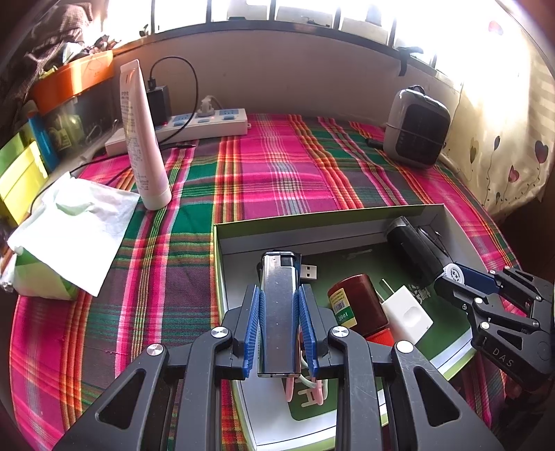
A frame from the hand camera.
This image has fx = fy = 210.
Input: What distance is the silver lighter @ 279,312 from the camera at in inches? No need to be exact. Number only.
Output: 4
Input: is the surface at 262,222 behind the surface at 255,394 depth-wise
Return a boolean.
Output: True
Input: Give me the depth of the surface at 269,267. (in inches) No need to be exact. Number only.
Output: 5
Input: Quick one: how much further out is the surface at 391,187 than the surface at 376,280 in inches? No need to be exact. Number only.
Output: 4
